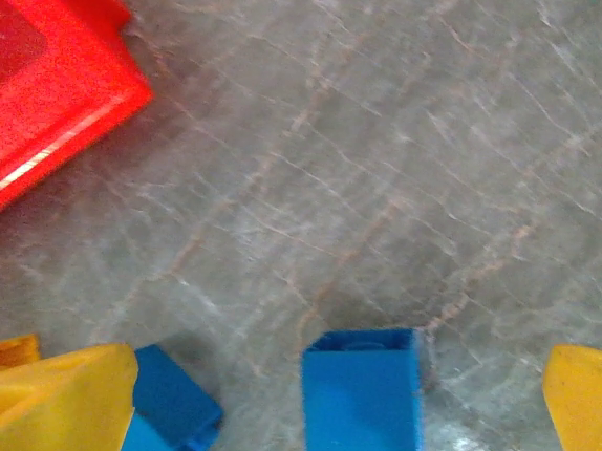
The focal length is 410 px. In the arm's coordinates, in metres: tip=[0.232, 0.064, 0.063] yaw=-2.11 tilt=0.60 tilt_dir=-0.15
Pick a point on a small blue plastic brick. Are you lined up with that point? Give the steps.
Small blue plastic brick: pixel (362, 386)
Going straight down, the gripper lands at: (362, 342)
Gap right in the image: about 0.000 m
Gap up in the image: about -0.012 m
Image right, in the arm's axes = (cos(yaw), sin(yaw)) = (cos(-2.11), sin(-2.11)) = (-0.513, -0.858)
Image up, in the arm's axes = (-sin(yaw), cos(yaw)) = (0.858, -0.513)
Move = gap right * image right + gap up * image up = 0.000 * (-0.513, -0.858) + (-0.012) * (0.858, -0.513) = (-0.010, 0.006) m
Goal = tip + move = (0.232, 0.064) + (-0.010, 0.006) = (0.222, 0.070) m
Length of the move = sqrt((-0.010)^2 + 0.006^2) = 0.012 m
Lined up (within 0.02 m)? 0.012 < 0.02, so yes
